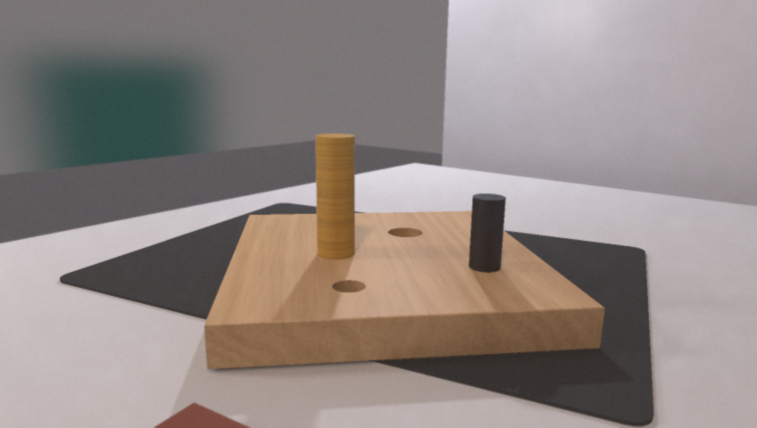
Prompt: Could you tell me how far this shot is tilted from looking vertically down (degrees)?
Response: 76°

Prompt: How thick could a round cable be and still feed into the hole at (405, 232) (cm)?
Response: 2.3 centimeters

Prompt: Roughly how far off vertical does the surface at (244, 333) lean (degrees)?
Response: 0°

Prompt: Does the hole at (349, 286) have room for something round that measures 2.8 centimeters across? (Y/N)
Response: N

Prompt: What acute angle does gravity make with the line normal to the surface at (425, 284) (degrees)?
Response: 0°

